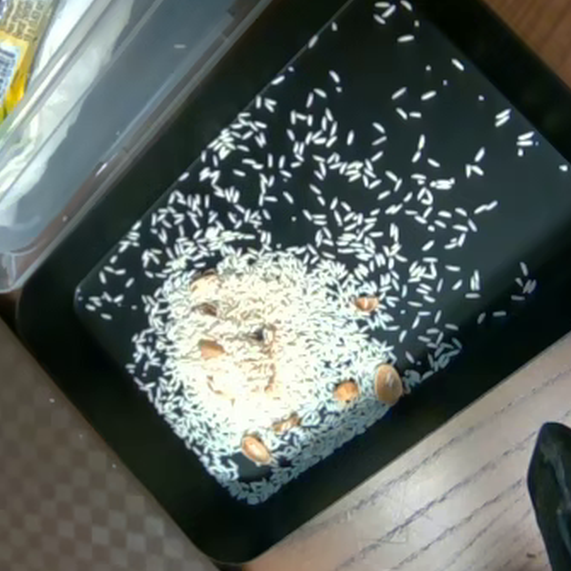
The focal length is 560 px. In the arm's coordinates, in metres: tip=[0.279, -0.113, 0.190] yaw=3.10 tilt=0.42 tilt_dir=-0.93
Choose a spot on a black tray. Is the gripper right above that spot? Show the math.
Black tray: pixel (230, 527)
Going straight down, the gripper lands at: (355, 298)
Error right in the picture: about -0.065 m
Error up in the picture: about -0.134 m
Picture right, in the arm's axes = (cos(yaw), sin(yaw)) = (cos(3.10), sin(3.10)) = (-0.999, 0.042)
Picture up, in the arm's axes = (-sin(yaw), cos(yaw)) = (-0.042, -0.999)
Move = error right * picture right + error up * picture up = -0.065 * (-0.999, 0.042) + (-0.134) * (-0.042, -0.999) = (0.071, 0.131) m
New position = tip + move = (0.279, -0.113) + (0.071, 0.131) = (0.350, 0.018) m
Distance to move = sqrt(0.071^2 + 0.131^2) = 0.149 m
Lined up (within 0.02 m)? 0.149 >= 0.02, so no
